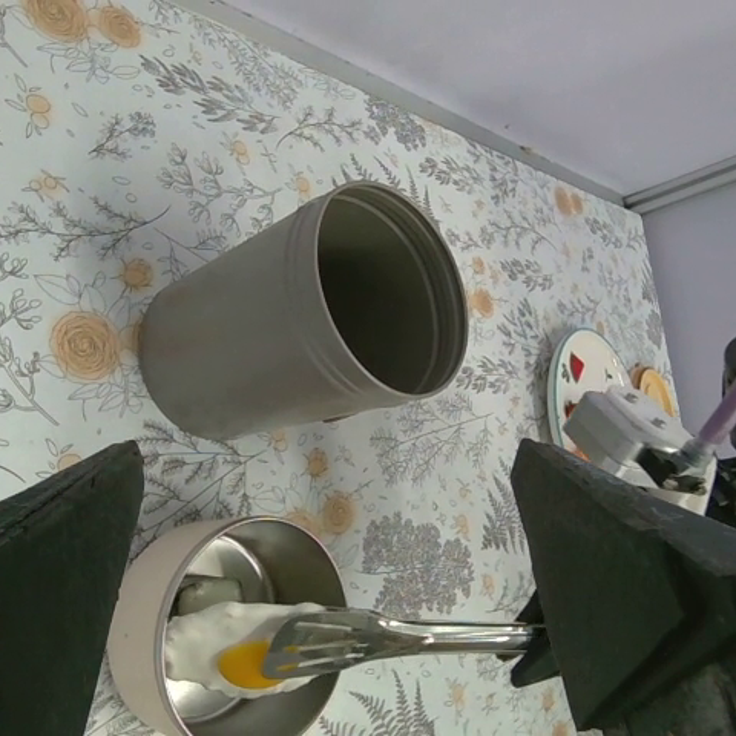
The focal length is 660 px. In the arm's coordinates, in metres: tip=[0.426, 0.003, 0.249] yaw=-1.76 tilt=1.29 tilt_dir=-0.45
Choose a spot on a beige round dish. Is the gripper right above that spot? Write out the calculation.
Beige round dish: at (258, 551)
Spot straight below the gripper: (6, 526)
Error right in the picture ≈ 0.138 m
Error up in the picture ≈ -0.006 m
Picture right, in the arm's axes = (cos(yaw), sin(yaw)) = (cos(-1.76), sin(-1.76)) = (-0.188, -0.982)
Picture up, in the arm's axes = (-sin(yaw), cos(yaw)) = (0.982, -0.188)
Move = error right × picture right + error up × picture up = 0.138 × (-0.188, -0.982) + (-0.006) × (0.982, -0.188) = (-0.032, -0.134) m
Goal = tip + move = (0.426, 0.003) + (-0.032, -0.134) = (0.394, -0.131) m
Distance to move = √((-0.032)² + (-0.134)²) = 0.138 m
Lined up (within 0.02 m)? 0.138 ≥ 0.02, so no
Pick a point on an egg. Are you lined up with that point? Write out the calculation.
Egg: at (216, 637)
Spot straight below the gripper: (6, 526)
Error right in the picture ≈ 0.083 m
Error up in the picture ≈ -0.049 m
Picture right, in the arm's axes = (cos(yaw), sin(yaw)) = (cos(-1.76), sin(-1.76)) = (-0.188, -0.982)
Picture up, in the arm's axes = (-sin(yaw), cos(yaw)) = (0.982, -0.188)
Move = error right × picture right + error up × picture up = 0.083 × (-0.188, -0.982) + (-0.049) × (0.982, -0.188) = (-0.064, -0.072) m
Goal = tip + move = (0.426, 0.003) + (-0.064, -0.072) = (0.362, -0.069) m
Distance to move = √((-0.064)² + (-0.072)²) = 0.096 m
Lined up (within 0.02 m)? 0.096 ≥ 0.02, so no
